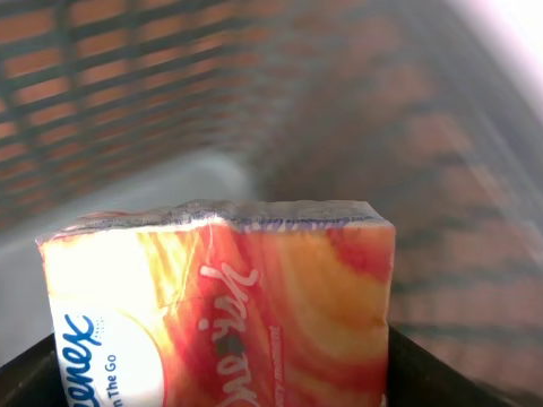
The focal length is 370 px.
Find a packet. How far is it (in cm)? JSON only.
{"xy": [217, 295], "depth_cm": 6.3}
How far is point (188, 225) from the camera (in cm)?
6.2
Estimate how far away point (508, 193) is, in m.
0.187
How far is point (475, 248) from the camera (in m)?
0.215
